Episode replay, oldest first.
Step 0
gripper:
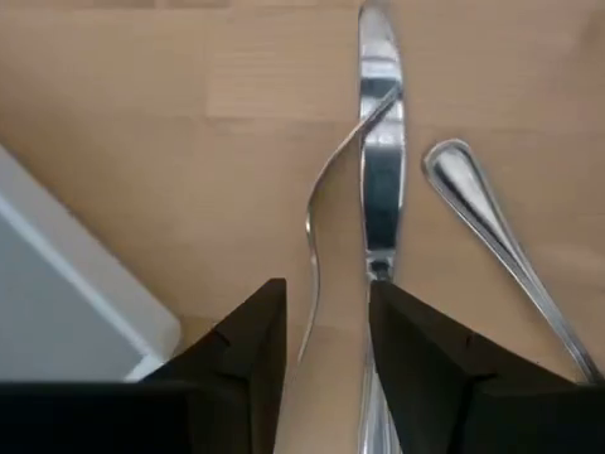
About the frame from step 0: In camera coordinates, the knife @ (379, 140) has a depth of 178 millimeters.
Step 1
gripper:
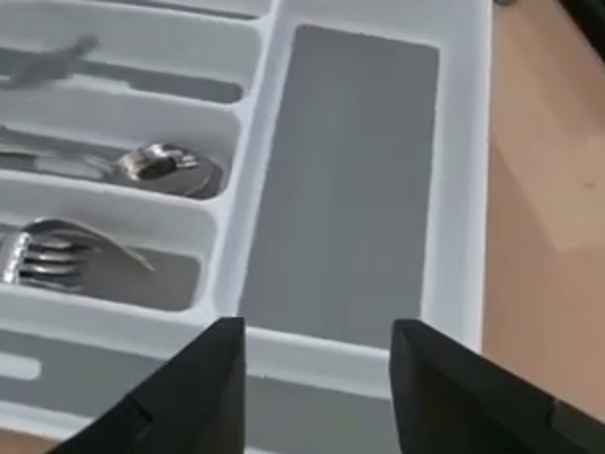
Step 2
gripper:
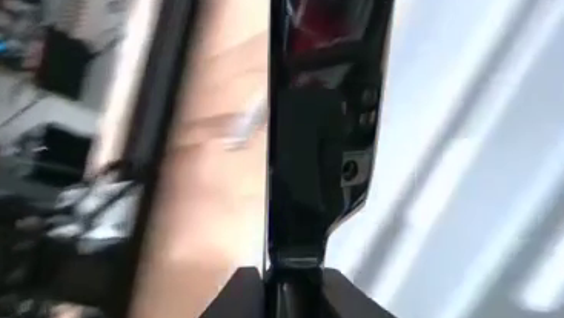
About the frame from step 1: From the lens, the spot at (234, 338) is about 95 millimeters away.
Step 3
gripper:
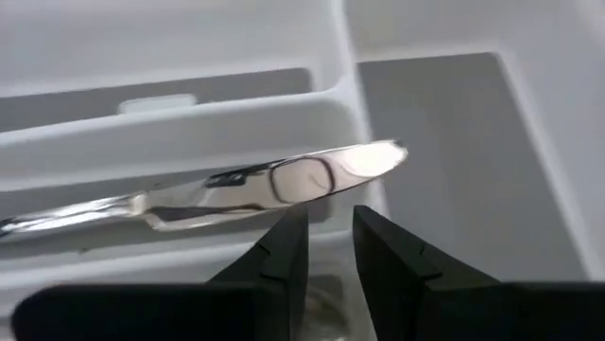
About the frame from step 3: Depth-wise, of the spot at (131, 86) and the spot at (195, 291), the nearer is the spot at (195, 291).
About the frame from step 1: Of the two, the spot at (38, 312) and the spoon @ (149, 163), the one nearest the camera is the spot at (38, 312).
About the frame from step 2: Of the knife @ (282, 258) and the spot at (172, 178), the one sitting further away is the spot at (172, 178).
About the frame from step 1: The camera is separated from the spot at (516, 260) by 370 millimeters.
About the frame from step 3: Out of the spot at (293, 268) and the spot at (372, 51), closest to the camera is the spot at (293, 268).
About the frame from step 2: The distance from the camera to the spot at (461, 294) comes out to 192 millimeters.
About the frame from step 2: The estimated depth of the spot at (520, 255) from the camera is 183 millimeters.
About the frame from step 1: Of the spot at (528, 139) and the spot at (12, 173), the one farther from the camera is the spot at (528, 139).
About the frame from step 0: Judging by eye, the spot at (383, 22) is 172 millimeters from the camera.
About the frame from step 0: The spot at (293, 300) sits 193 millimeters from the camera.
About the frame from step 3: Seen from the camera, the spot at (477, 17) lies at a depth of 180 millimeters.
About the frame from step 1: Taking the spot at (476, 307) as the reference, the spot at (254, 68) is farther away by 86 millimeters.
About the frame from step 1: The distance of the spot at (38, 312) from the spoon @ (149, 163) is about 102 millimeters.
